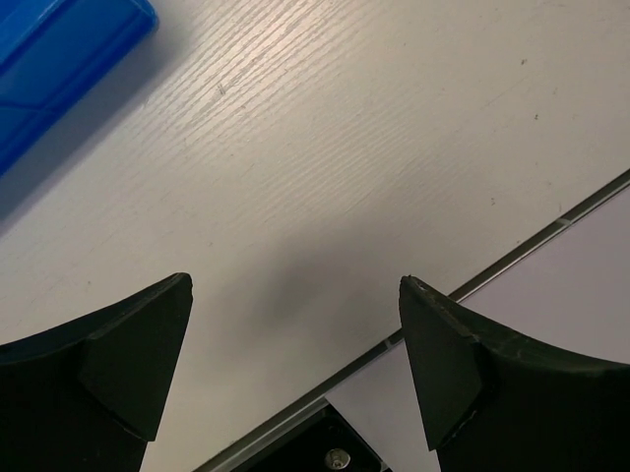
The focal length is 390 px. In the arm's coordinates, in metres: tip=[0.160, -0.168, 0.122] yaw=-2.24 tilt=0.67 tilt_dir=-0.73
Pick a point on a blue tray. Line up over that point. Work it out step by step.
Blue tray: at (60, 44)
Going straight down, the gripper lands at: (292, 229)
Error right in the picture: about -0.111 m
Error up in the picture: about 0.101 m
Picture right, in the arm's axes = (cos(yaw), sin(yaw)) = (cos(-2.24), sin(-2.24)) = (-0.620, -0.784)
Picture up, in the arm's axes = (-sin(yaw), cos(yaw)) = (0.784, -0.620)
Move = error right * picture right + error up * picture up = -0.111 * (-0.620, -0.784) + 0.101 * (0.784, -0.620) = (0.148, 0.024) m
New position = tip + move = (0.160, -0.168) + (0.148, 0.024) = (0.308, -0.144) m
Length of the move = sqrt(0.148^2 + 0.024^2) = 0.150 m
Lined up already (within 0.02 m)? 0.150 >= 0.02, so no
